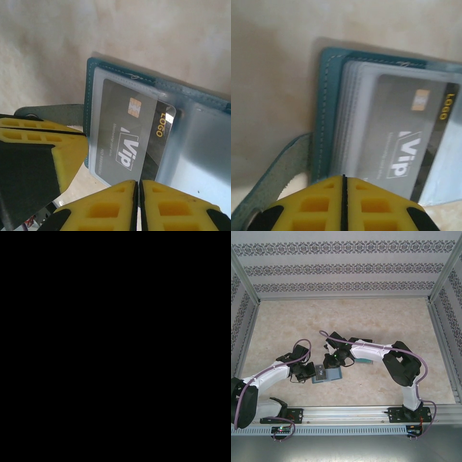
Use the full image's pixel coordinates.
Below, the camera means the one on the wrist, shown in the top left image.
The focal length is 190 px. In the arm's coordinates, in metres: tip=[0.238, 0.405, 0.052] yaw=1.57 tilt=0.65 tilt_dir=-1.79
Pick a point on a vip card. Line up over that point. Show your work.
Vip card: at (128, 134)
Spot straight below the gripper: (168, 162)
Error right in the picture ≈ -0.030 m
Error up in the picture ≈ 0.011 m
Picture right, in the arm's axes = (cos(yaw), sin(yaw)) = (cos(1.57), sin(1.57)) = (0.001, 1.000)
Picture up, in the arm's axes = (-sin(yaw), cos(yaw)) = (-1.000, 0.001)
Move = error right × picture right + error up × picture up = -0.030 × (0.001, 1.000) + 0.011 × (-1.000, 0.001) = (-0.011, -0.030) m
Target = tip + move = (0.238, 0.405) + (-0.011, -0.030) = (0.227, 0.375) m
Length of the move = √((-0.011)² + (-0.030)²) = 0.032 m
Lined up to begin with (within 0.02 m)? 0.032 ≥ 0.02, so no
